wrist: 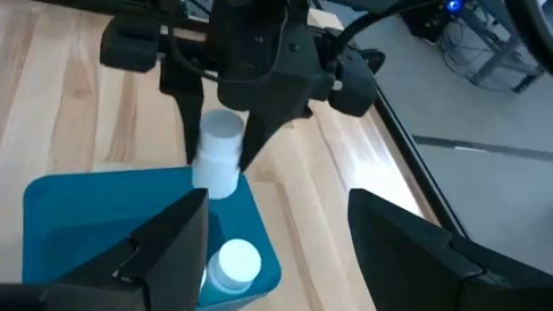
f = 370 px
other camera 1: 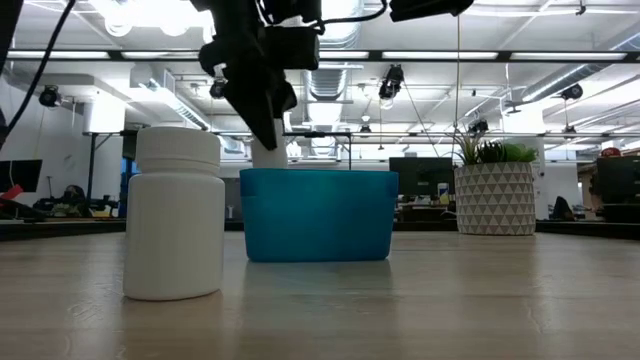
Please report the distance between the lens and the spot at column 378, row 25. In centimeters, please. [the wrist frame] 331.1 centimetres
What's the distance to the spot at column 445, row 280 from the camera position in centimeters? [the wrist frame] 6.7 centimetres
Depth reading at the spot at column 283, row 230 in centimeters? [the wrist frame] 41.7 centimetres
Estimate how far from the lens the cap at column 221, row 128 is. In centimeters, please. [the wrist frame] 27.7 centimetres
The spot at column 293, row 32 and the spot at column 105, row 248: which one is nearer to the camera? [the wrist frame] the spot at column 293, row 32
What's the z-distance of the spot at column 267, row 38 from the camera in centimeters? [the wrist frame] 18.3 centimetres
